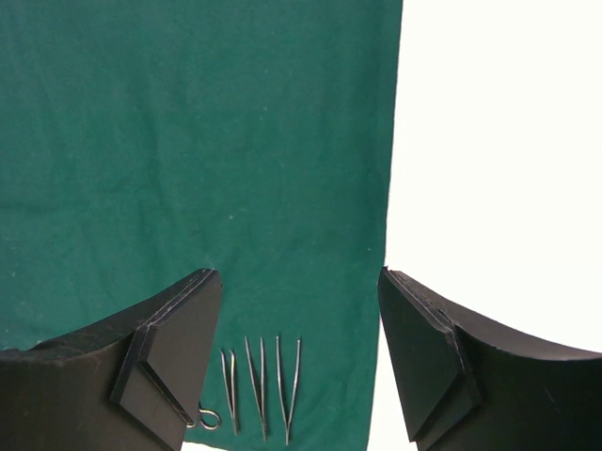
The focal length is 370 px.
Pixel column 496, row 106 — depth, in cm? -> 23.8 centimetres.
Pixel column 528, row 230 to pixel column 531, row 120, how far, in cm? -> 7.7 centimetres.
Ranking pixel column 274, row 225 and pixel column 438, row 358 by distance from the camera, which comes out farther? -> Pixel column 274, row 225.
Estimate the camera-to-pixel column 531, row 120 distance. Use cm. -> 23.7 centimetres.
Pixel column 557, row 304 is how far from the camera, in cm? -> 27.7 centimetres.
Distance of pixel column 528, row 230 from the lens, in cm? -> 26.2 centimetres.
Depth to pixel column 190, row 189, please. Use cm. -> 30.8 centimetres.
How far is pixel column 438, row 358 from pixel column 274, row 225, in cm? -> 22.5 centimetres.
